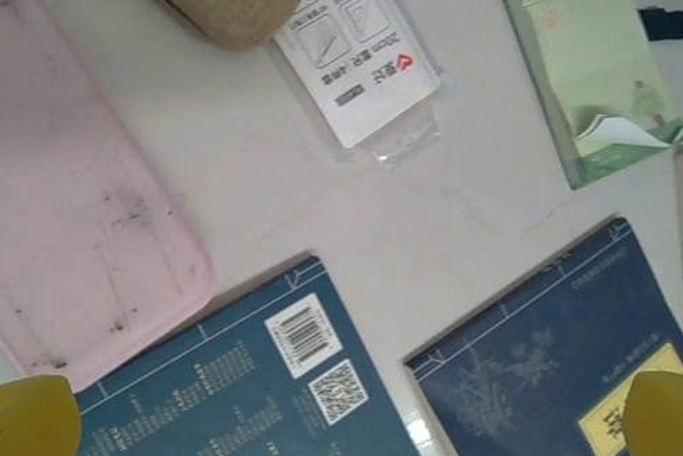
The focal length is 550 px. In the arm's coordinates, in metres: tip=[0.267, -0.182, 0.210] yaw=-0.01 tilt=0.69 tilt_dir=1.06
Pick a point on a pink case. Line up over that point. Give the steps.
Pink case: at (20, 142)
Spot straight below the gripper: (210, 321)
Offset right in the picture ≈ -0.082 m
Offset up in the picture ≈ 0.077 m
Picture right, in the arm's axes = (cos(yaw), sin(yaw)) = (cos(-0.01), sin(-0.01)) = (1.000, -0.010)
Picture up, in the arm's axes = (-sin(yaw), cos(yaw)) = (0.010, 1.000)
Move = offset right · picture right + offset up · picture up = -0.082 · (1.000, -0.010) + 0.077 · (0.010, 1.000) = (-0.081, 0.078) m
Goal = tip + move = (0.267, -0.182) + (-0.081, 0.078) = (0.186, -0.104) m
Length of the move = √((-0.081)² + 0.078²) = 0.112 m
Lined up already (within 0.02 m)? 0.112 ≥ 0.02, so no
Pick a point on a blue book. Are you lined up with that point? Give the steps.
Blue book: at (243, 421)
Spot straight below the gripper: (210, 321)
Offset right in the picture ≈ 0.016 m
Offset up in the picture ≈ -0.048 m
Picture right, in the arm's axes = (cos(yaw), sin(yaw)) = (cos(-0.01), sin(-0.01)) = (1.000, -0.010)
Picture up, in the arm's axes = (-sin(yaw), cos(yaw)) = (0.010, 1.000)
Move = offset right · picture right + offset up · picture up = 0.016 · (1.000, -0.010) + (-0.048) · (0.010, 1.000) = (0.016, -0.048) m
Goal = tip + move = (0.267, -0.182) + (0.016, -0.048) = (0.283, -0.230) m
Length of the move = √(0.016² + (-0.048)²) = 0.051 m
Lined up (within 0.02 m)? 0.051 ≥ 0.02, so no
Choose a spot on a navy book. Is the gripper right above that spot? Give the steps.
Navy book: at (549, 393)
Spot straight below the gripper: (210, 321)
Offset right in the picture ≈ 0.199 m
Offset up in the picture ≈ -0.050 m
Picture right, in the arm's axes = (cos(yaw), sin(yaw)) = (cos(-0.01), sin(-0.01)) = (1.000, -0.010)
Picture up, in the arm's axes = (-sin(yaw), cos(yaw)) = (0.010, 1.000)
Move = offset right · picture right + offset up · picture up = 0.199 · (1.000, -0.010) + (-0.050) · (0.010, 1.000) = (0.199, -0.052) m
Goal = tip + move = (0.267, -0.182) + (0.199, -0.052) = (0.466, -0.234) m
Length of the move = √(0.199² + (-0.052)²) = 0.206 m
Lined up (within 0.02 m)? 0.206 ≥ 0.02, so no
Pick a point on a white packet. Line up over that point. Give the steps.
White packet: at (347, 31)
Spot straight below the gripper: (210, 321)
Offset right in the picture ≈ 0.073 m
Offset up in the picture ≈ 0.158 m
Picture right, in the arm's axes = (cos(yaw), sin(yaw)) = (cos(-0.01), sin(-0.01)) = (1.000, -0.010)
Picture up, in the arm's axes = (-sin(yaw), cos(yaw)) = (0.010, 1.000)
Move = offset right · picture right + offset up · picture up = 0.073 · (1.000, -0.010) + 0.158 · (0.010, 1.000) = (0.075, 0.157) m
Goal = tip + move = (0.267, -0.182) + (0.075, 0.157) = (0.342, -0.025) m
Length of the move = √(0.075² + 0.157²) = 0.174 m
Lined up already (within 0.02 m)? 0.174 ≥ 0.02, so no
